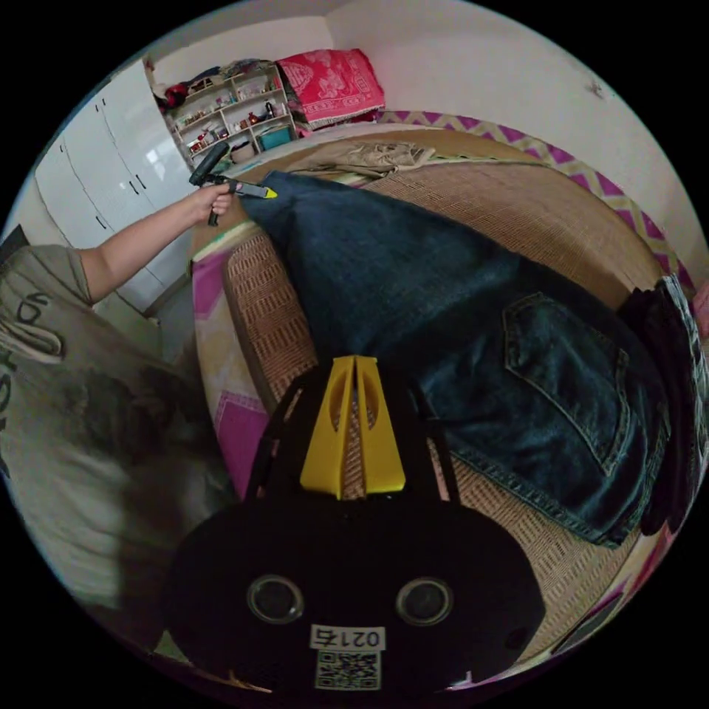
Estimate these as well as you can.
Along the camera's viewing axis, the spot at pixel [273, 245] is 14.7 inches out.
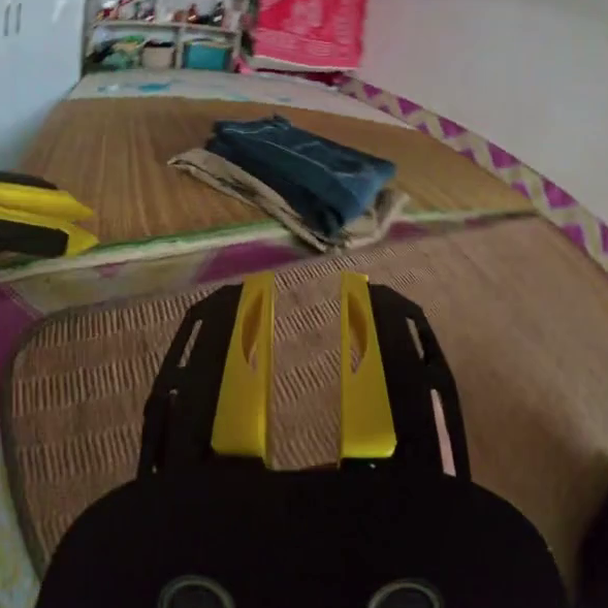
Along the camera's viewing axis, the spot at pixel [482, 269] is 24.5 inches out.
